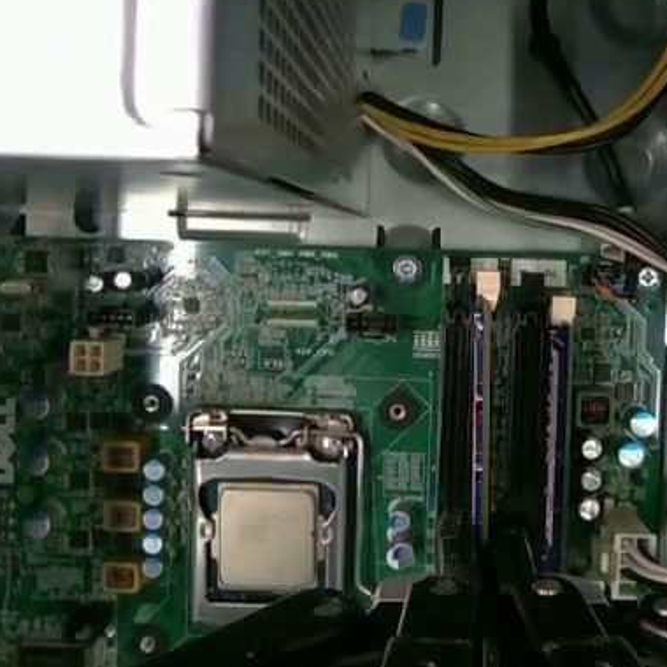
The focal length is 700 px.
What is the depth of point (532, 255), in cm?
21.1
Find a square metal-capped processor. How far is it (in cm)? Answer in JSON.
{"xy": [267, 522], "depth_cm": 20.6}
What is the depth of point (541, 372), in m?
0.197
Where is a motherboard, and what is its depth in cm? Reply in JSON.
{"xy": [143, 441], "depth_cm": 20.7}
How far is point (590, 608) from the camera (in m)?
0.094
